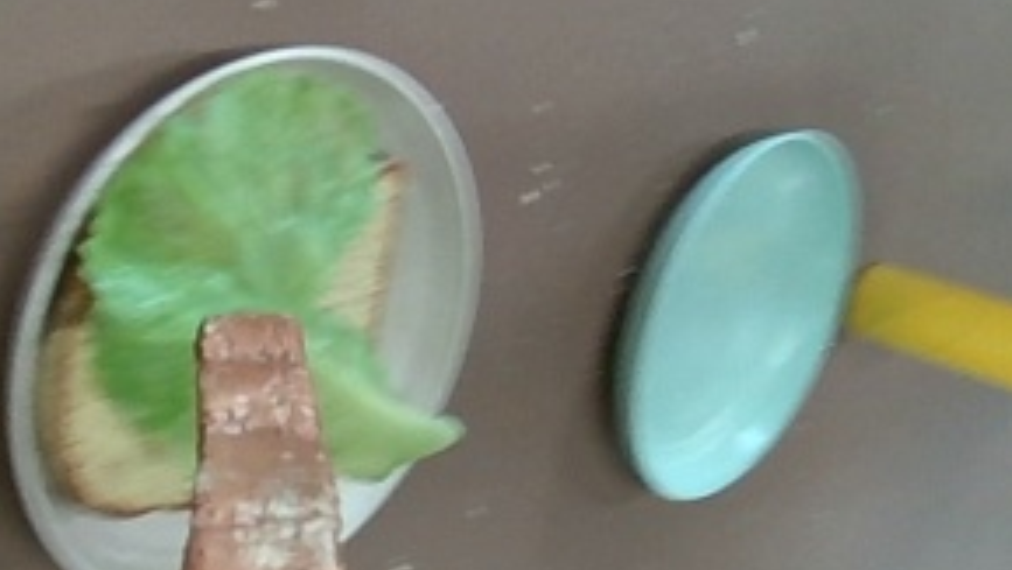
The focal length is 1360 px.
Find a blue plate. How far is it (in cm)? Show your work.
Position in the image: (747, 274)
Endpoints: (653, 486), (818, 134)
Span in pixels = sqrt((818 - 653)**2 + (486 - 134)**2) = 389 px
True span ~ 19.9 cm
Depth = focal length * true span / span in pixels = 1360 * 19.9 / 389 = 69.6 cm
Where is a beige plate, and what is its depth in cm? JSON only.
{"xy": [117, 561], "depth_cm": 45.9}
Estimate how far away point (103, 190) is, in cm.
39.0
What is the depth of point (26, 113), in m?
0.39
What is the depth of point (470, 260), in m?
0.52
